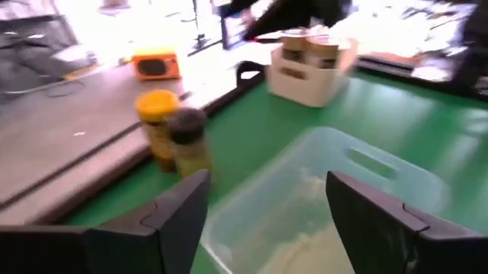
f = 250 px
side shift to align with the tray at pixel (313, 72)	10.5cm to the right
the tray at pixel (313, 72) range from camera	42.9cm
the tray at pixel (313, 72) above/below tool axis (wrist cam)	1.9cm up
